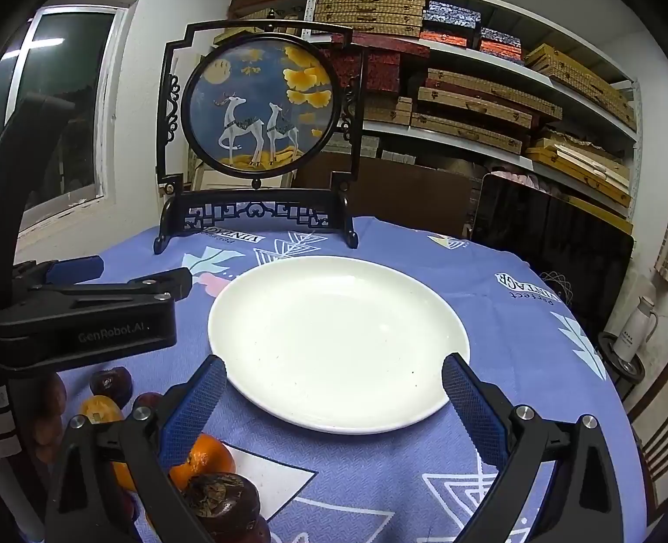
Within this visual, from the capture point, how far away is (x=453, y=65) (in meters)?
0.891

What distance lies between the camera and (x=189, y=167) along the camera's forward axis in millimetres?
1353

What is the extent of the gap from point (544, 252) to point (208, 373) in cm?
128.2

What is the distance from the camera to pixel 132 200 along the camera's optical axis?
3.485ft

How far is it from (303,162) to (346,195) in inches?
4.32

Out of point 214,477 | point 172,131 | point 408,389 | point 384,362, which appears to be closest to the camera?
point 214,477

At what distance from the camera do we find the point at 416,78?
100.4 cm

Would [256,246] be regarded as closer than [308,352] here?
No

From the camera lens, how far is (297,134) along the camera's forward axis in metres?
0.458

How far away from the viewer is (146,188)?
112.3 centimetres

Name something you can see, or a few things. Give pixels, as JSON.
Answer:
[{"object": "mangosteen", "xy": [222, 500]}, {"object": "white thermos", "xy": [635, 328]}]

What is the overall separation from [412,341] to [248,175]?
40.7cm

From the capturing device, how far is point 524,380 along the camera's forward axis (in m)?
0.218

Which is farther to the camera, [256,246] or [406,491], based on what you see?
[256,246]

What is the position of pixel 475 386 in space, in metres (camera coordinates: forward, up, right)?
(0.081, -0.041, 0.052)

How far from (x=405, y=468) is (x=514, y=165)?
4.241 ft

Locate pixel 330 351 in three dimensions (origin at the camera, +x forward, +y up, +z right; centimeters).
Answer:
(24.6, -7.5, -0.4)

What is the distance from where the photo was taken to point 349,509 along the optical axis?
0.391 feet
